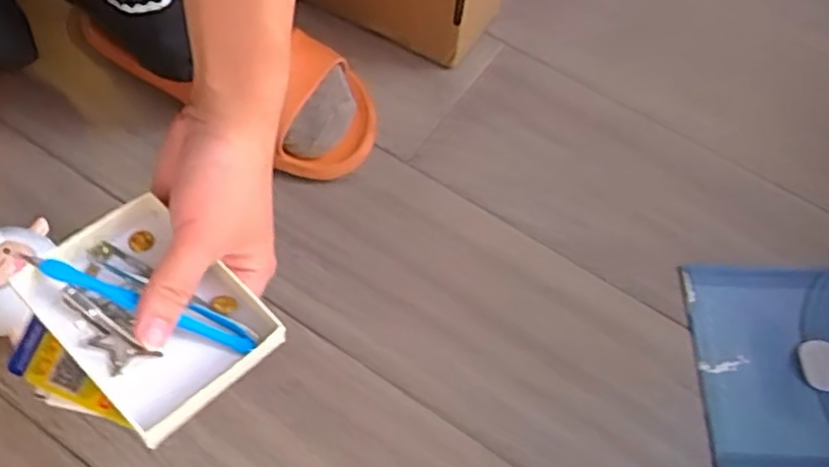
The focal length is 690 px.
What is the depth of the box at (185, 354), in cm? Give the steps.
Opposite edges: (78, 230), (219, 395)
Real span ≈ 9.3 cm
Span in pixels = √((219 − 78)² + (395 − 230)²) = 217 px
Distance from the camera = focal length × real span / span in pixels = 690 × 9.3 / 217 = 29.6 cm
